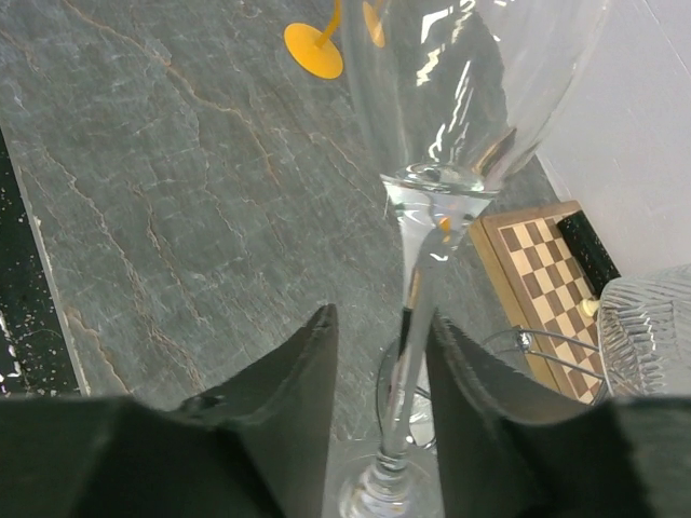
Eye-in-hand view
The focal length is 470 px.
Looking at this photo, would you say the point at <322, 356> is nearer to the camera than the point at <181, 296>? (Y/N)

Y

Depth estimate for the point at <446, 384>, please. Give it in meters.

Looks like 0.094 m.

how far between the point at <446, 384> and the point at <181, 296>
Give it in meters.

Somewhere around 0.272 m.

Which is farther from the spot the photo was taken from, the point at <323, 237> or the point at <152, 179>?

I'd go with the point at <323, 237>.

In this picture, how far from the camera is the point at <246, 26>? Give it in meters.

Close to 0.480 m.

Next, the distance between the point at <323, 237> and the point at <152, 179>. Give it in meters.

Looks like 0.145 m.

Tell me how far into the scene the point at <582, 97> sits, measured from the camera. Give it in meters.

0.697 m from the camera.

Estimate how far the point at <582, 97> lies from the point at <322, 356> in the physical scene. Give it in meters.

Best guess: 0.754 m.

